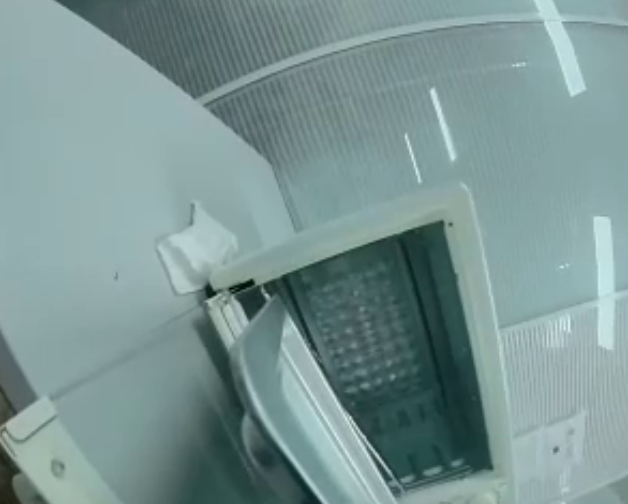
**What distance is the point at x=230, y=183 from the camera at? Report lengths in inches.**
22.6 in

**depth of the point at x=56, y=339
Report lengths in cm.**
14.4 cm

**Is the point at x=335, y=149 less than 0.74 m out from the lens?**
no

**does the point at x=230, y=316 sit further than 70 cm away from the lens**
no

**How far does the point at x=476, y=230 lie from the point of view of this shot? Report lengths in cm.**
27.4 cm

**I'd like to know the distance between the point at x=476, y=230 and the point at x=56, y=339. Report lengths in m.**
0.310 m

